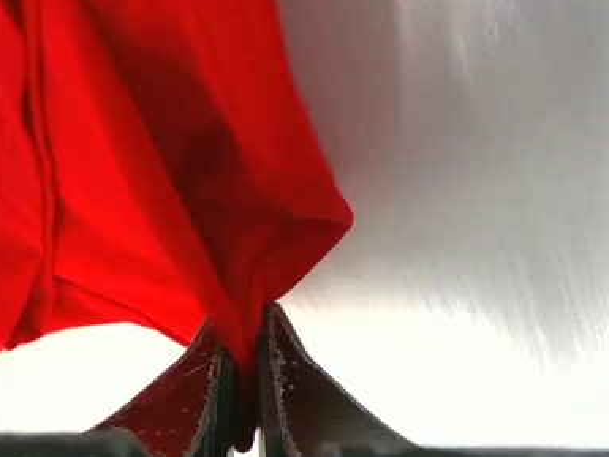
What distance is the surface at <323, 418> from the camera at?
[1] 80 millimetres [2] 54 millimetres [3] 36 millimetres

[1]

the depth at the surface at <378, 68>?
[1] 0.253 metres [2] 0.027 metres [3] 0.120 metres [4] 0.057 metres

[3]

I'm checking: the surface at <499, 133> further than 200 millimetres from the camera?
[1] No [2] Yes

[1]

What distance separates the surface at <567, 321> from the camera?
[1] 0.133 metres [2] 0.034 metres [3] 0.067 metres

[1]

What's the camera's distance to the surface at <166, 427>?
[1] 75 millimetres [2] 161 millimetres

[1]

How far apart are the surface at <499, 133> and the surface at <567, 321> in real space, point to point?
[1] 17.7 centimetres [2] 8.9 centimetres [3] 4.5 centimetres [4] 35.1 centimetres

[3]

